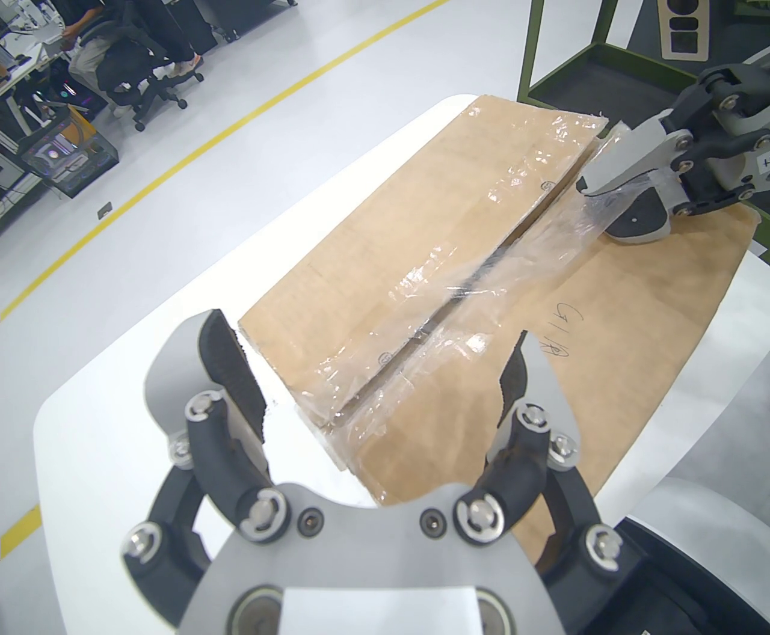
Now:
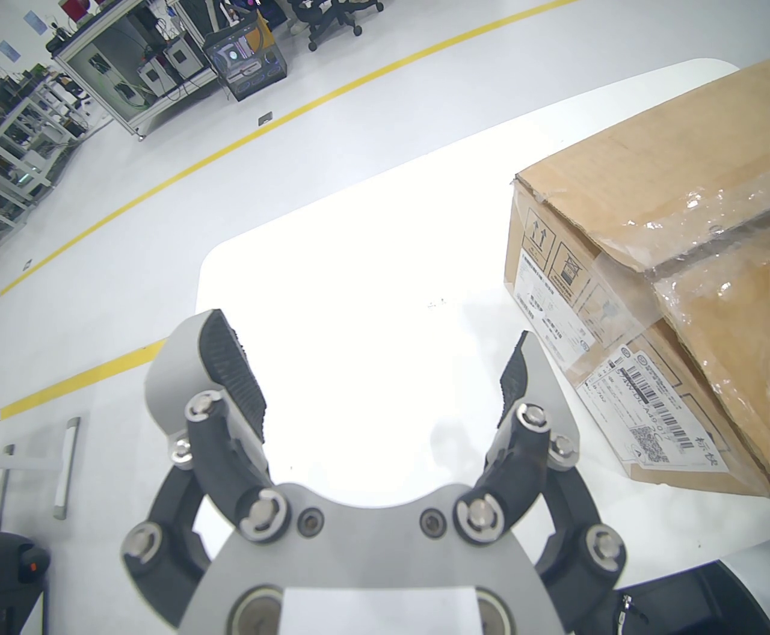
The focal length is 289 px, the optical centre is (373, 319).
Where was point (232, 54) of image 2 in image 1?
[52, 153]
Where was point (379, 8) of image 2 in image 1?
[199, 79]
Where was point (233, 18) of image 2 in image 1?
[45, 117]
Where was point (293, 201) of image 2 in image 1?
[156, 292]
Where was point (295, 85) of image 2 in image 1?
[130, 168]
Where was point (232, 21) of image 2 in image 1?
[43, 122]
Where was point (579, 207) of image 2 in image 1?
[282, 356]
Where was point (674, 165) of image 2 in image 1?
[357, 286]
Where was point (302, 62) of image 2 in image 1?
[133, 144]
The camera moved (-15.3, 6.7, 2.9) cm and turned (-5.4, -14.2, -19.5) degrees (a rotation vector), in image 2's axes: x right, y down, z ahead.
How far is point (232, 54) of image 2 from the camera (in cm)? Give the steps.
Same point in image 1: (52, 153)
Lens distortion: too large to triangulate
Depth: about 199.6 cm
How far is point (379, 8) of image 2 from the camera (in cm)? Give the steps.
Same point in image 1: (199, 79)
Lens distortion: too large to triangulate
Depth: about 215.3 cm
